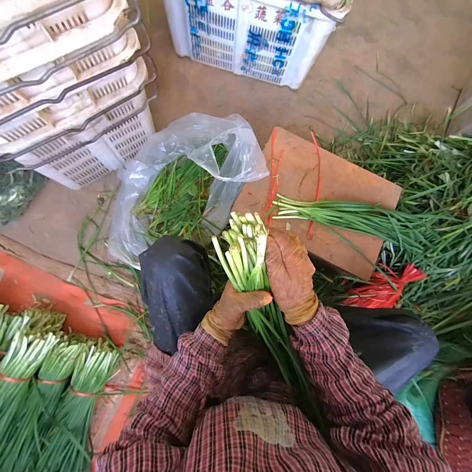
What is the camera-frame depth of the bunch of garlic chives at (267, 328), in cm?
36.0
